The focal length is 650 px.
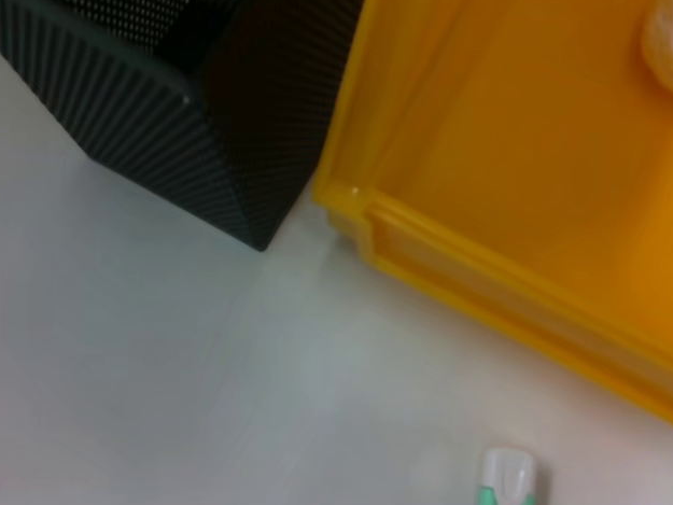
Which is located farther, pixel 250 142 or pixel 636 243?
pixel 636 243

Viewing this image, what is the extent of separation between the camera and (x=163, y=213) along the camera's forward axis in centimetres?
22.7

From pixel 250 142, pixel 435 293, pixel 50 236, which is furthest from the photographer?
pixel 50 236

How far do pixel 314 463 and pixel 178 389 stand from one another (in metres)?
0.050

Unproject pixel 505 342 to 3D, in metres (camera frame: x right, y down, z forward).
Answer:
(0.056, 0.030, 0.216)

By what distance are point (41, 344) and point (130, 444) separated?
0.145ft

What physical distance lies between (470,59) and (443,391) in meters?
0.119

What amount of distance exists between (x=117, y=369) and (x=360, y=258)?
0.087 metres

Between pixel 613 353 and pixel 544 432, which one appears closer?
pixel 613 353

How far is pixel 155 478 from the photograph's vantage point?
0.203 meters

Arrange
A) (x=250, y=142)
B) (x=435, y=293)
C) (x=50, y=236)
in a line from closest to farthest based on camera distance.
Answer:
(x=250, y=142) < (x=435, y=293) < (x=50, y=236)

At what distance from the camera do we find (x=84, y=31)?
0.125m

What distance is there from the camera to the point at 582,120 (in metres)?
0.238

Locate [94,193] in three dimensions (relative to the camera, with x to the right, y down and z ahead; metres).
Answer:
(-0.084, -0.021, 0.229)

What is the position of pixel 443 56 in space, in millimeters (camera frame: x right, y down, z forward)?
(30, -56, 186)

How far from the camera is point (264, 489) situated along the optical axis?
0.202 metres

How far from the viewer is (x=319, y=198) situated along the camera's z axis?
164mm

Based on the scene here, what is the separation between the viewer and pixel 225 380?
21.1 cm

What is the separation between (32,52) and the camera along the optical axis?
152 millimetres

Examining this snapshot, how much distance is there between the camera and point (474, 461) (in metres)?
0.205

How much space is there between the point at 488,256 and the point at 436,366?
0.065 metres

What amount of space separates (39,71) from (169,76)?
61 mm

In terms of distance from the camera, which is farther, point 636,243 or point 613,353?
point 636,243
